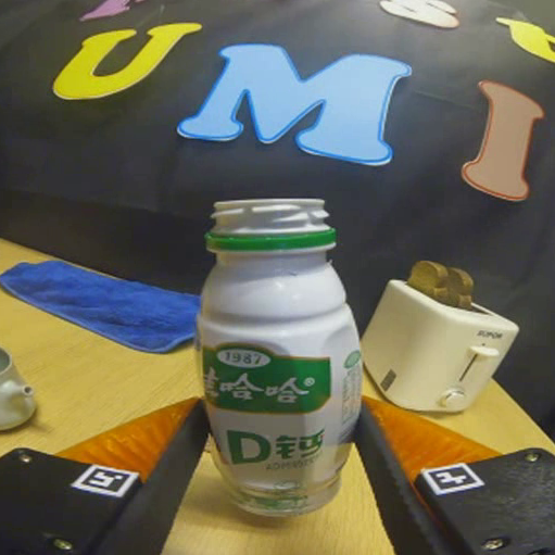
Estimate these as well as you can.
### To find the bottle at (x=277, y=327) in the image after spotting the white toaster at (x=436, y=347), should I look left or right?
left

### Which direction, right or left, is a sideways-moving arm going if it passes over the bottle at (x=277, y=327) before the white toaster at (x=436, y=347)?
right

